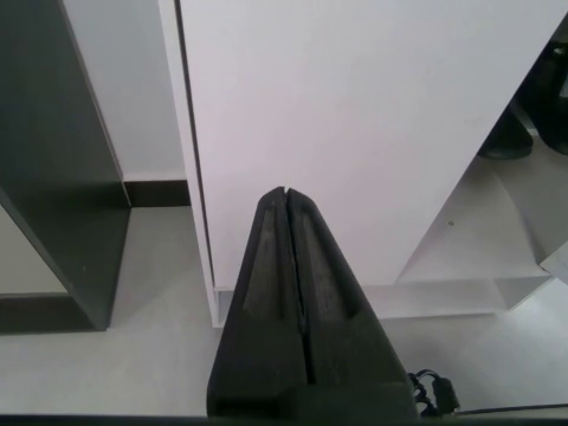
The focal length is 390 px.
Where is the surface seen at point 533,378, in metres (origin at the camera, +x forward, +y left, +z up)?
(0.546, -0.338, -0.226)

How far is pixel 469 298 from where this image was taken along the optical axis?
0.571 m

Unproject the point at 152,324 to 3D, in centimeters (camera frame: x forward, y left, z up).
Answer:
(53.3, 18.8, -15.9)

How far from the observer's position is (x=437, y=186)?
32.8cm

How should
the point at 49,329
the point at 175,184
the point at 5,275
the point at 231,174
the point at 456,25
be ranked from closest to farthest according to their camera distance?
the point at 456,25, the point at 231,174, the point at 5,275, the point at 49,329, the point at 175,184

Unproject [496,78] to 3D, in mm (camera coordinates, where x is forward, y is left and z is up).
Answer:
(252, -132, 84)

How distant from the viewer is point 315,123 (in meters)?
0.265

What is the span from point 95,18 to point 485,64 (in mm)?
402

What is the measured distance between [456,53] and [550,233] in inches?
13.77

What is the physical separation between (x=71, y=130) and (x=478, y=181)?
54.5cm

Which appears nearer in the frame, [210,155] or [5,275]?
[210,155]

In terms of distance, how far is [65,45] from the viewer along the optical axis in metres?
0.411

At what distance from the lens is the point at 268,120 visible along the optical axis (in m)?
0.259

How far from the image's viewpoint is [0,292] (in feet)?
1.337

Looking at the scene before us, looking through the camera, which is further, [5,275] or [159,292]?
[159,292]

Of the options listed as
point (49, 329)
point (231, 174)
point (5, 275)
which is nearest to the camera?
point (231, 174)

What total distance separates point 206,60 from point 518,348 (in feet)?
1.919

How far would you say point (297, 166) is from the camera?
0.969 feet

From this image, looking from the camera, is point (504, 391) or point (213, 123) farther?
point (504, 391)

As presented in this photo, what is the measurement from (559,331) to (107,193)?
68.8cm

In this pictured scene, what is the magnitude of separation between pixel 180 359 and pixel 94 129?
32.8 cm

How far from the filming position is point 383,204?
0.340m

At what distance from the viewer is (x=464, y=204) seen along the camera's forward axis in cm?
55.1
